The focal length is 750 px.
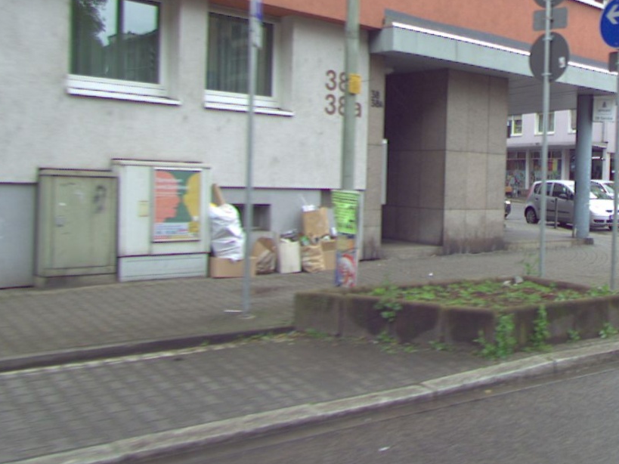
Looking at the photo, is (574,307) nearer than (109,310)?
Yes

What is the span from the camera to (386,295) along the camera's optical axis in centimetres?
683

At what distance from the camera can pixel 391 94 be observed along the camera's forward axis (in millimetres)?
14097

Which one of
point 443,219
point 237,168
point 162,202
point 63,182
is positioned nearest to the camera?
point 63,182

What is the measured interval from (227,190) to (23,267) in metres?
2.65

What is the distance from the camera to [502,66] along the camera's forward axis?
1262cm

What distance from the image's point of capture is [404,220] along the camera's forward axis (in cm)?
1391

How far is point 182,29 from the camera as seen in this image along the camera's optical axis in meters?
10.1

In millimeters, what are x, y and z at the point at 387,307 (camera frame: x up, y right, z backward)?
(-665, 714, -6834)

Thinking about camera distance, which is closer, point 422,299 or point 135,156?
point 422,299

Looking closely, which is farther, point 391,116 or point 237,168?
point 391,116

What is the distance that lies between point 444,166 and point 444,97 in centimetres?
117

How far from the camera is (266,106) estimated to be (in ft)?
35.4

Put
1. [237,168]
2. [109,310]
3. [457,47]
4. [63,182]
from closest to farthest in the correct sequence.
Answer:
[109,310]
[63,182]
[237,168]
[457,47]

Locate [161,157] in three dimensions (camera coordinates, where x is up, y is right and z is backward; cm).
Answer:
(92, -184, -1007)

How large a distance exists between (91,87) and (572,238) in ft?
32.5

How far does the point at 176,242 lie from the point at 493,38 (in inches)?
258

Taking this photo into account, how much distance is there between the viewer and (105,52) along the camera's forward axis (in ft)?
33.6

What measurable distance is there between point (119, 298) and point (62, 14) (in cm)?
335

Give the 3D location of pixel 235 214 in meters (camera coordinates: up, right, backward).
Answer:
(0.24, -0.99, -10.88)

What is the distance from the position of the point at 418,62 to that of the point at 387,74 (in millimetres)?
1370

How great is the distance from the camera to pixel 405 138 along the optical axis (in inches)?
544

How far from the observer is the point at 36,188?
9.37 metres
